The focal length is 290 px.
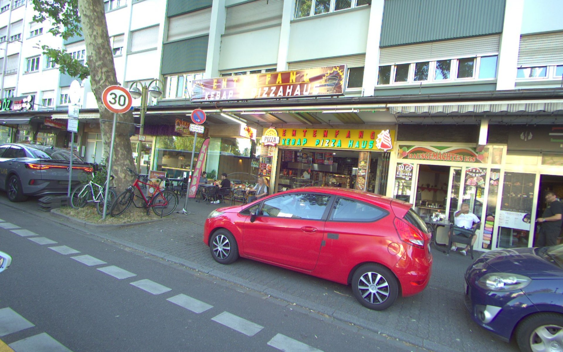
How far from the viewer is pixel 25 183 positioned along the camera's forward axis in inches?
305

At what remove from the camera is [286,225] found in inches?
170

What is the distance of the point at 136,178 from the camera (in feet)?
24.5

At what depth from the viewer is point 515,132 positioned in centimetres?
764

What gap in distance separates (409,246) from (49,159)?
9.40 metres

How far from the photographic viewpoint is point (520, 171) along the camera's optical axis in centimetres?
813

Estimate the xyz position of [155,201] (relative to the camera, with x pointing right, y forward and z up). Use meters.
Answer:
(-3.34, 7.58, -0.45)

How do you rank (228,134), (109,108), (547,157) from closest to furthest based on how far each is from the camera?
1. (109,108)
2. (547,157)
3. (228,134)

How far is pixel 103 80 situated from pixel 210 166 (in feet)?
22.4

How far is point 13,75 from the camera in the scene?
24576mm

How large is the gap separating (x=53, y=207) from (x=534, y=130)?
12.5 metres

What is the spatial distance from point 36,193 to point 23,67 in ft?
77.3

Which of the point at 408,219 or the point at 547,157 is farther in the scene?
the point at 547,157

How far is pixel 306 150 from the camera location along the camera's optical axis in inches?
429

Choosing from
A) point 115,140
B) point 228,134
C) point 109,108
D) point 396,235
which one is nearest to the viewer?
point 396,235

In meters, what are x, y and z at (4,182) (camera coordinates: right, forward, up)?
(-7.87, 8.19, 0.05)

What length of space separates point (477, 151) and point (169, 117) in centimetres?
1164

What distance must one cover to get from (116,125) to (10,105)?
2032 centimetres

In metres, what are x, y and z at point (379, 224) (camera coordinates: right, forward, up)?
(1.29, 3.84, -0.52)

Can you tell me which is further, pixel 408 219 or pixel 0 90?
pixel 0 90

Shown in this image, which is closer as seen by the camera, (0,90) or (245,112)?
(245,112)

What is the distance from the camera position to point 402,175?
29.5ft

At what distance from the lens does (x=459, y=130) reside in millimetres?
8271
